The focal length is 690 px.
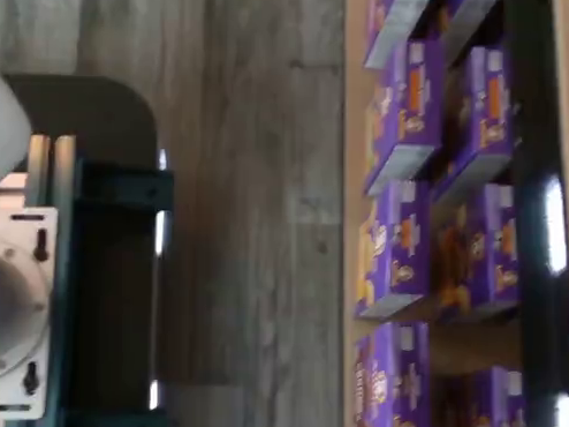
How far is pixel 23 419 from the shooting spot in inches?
23.21

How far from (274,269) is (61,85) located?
43.9cm

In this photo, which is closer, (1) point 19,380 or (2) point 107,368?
(1) point 19,380

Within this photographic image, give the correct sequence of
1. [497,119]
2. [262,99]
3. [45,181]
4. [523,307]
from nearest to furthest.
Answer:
1. [523,307]
2. [45,181]
3. [497,119]
4. [262,99]

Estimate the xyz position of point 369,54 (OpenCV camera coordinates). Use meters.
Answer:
(0.126, -0.236, 1.055)

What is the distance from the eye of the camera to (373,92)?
3.590 feet

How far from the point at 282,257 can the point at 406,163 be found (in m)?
0.272

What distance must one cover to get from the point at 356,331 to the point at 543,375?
24.45 inches

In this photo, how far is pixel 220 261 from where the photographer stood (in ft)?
3.483

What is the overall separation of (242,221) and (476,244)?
376mm

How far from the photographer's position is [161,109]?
1.126 m

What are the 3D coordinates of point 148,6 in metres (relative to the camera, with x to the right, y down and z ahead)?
(-0.228, -0.343, 1.178)

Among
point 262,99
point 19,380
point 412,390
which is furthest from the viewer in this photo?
point 262,99

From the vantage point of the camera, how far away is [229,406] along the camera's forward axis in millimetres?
998

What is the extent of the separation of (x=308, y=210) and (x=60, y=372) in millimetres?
555

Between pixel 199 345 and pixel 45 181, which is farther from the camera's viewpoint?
pixel 199 345

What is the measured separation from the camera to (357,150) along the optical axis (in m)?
1.060

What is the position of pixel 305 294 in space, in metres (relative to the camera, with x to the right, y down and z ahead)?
(0.033, 0.124, 1.057)

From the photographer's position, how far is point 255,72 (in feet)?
3.804

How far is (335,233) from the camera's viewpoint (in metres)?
1.089

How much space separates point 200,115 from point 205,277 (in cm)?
26.6

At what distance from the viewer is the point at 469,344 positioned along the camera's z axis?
3.218 ft

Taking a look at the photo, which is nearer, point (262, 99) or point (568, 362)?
point (568, 362)
